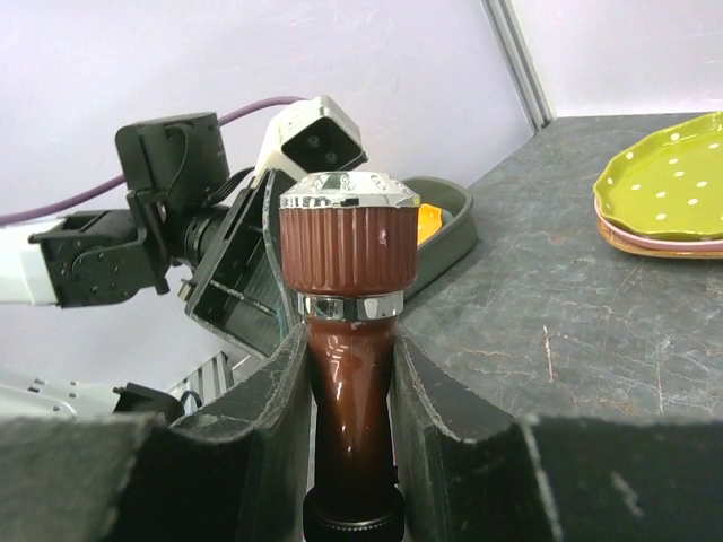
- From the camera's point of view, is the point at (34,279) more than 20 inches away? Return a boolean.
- False
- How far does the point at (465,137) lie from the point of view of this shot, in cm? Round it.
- 81 centimetres.
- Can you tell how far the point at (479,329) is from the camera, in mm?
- 464 millimetres.
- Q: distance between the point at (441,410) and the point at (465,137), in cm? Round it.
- 80 centimetres.
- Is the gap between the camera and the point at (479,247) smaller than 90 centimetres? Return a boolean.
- True
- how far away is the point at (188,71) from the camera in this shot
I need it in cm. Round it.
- 63 centimetres.
